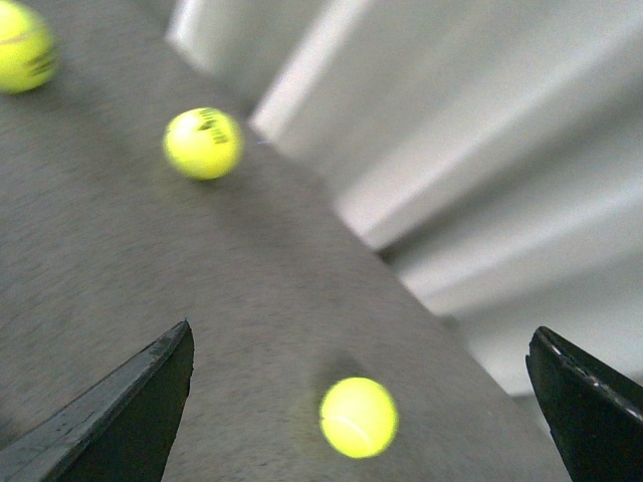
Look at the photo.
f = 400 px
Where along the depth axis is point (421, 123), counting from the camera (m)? 0.421
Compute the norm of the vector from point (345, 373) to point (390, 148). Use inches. 10.0
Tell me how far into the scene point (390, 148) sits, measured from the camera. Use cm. 45.7
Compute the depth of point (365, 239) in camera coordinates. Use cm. 53.2
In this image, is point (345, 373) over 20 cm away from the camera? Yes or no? yes
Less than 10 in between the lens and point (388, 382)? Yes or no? no
